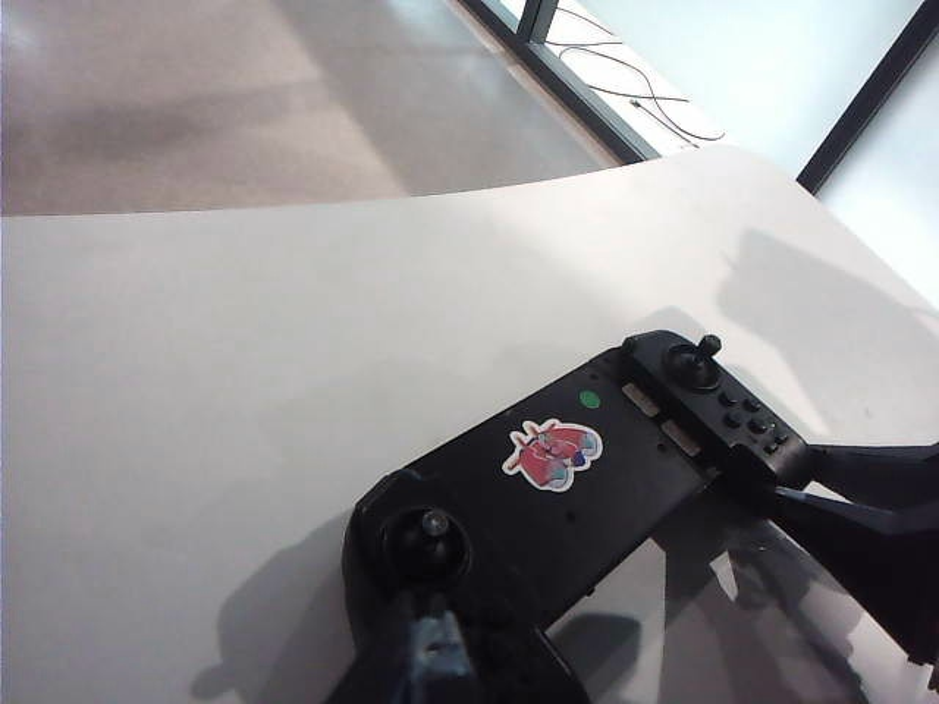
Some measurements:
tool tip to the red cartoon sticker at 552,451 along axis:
6.8 inches
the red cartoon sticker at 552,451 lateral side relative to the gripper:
right
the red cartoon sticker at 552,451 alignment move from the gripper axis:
1.5 inches right, 4.0 inches down
